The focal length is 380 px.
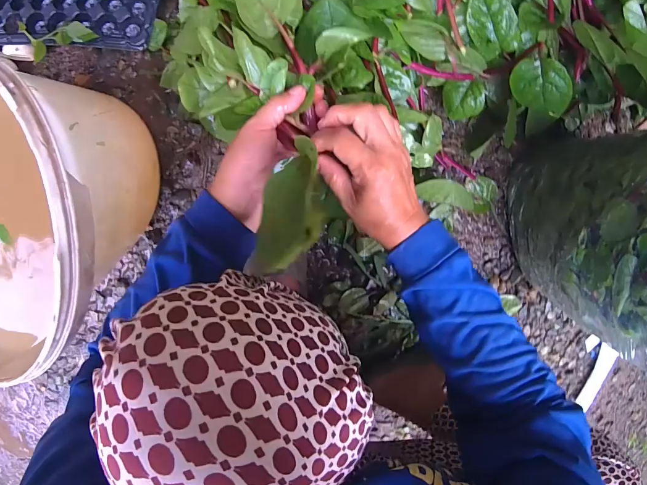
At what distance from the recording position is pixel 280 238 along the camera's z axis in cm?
28.9

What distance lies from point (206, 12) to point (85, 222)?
0.26m

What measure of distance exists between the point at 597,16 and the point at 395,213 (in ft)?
1.19

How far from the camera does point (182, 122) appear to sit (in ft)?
1.56

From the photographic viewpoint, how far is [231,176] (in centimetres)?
31.6

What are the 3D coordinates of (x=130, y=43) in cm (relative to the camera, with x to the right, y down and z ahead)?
(-24.3, -24.9, 38.3)

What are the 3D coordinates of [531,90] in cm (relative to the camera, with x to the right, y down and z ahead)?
(24.8, -18.1, 37.8)

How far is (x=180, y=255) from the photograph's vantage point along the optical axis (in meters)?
0.31

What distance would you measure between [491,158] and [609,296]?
303mm

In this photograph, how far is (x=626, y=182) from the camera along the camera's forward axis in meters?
0.30

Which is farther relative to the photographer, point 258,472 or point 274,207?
point 274,207

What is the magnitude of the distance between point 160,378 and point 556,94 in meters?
0.47

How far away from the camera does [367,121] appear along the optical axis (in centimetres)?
28.9

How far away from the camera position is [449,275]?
0.31 meters

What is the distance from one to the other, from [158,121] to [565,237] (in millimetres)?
553

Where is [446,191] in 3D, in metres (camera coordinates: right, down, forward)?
(0.153, -0.064, 0.452)

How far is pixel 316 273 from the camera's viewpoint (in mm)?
568

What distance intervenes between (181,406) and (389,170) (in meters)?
0.24

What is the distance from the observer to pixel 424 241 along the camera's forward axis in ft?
1.05
